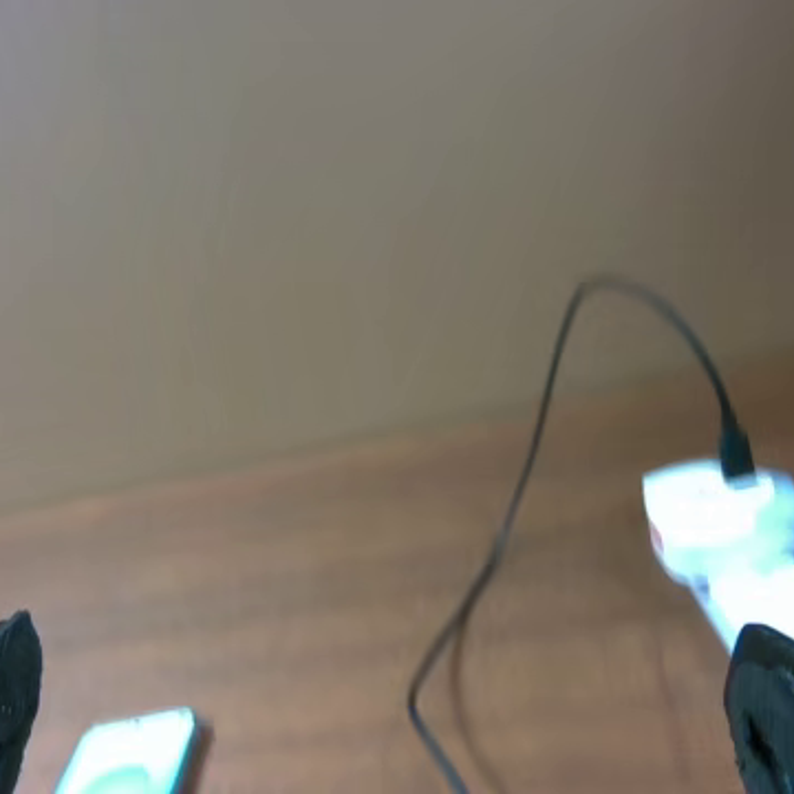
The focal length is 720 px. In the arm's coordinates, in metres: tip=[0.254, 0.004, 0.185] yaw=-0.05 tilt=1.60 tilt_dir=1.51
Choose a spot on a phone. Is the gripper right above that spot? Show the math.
Phone: pixel (137, 757)
Spot straight below the gripper: below the picture
Offset right in the picture ~ -0.183 m
Offset up in the picture ~ 0.186 m
Picture right, in the arm's axes = (cos(yaw), sin(yaw)) = (cos(-0.05), sin(-0.05)) = (0.999, -0.050)
Picture up, in the arm's axes = (-sin(yaw), cos(yaw)) = (0.050, 0.999)
Move = offset right * picture right + offset up * picture up = -0.183 * (0.999, -0.050) + 0.186 * (0.050, 0.999) = (-0.174, 0.195) m
Target = tip + move = (0.254, 0.004) + (-0.174, 0.195) = (0.080, 0.199) m
Length of the move = sqrt((-0.174)**2 + 0.195**2) = 0.261 m
Lined up (within 0.02 m)? 0.261 >= 0.02, so no
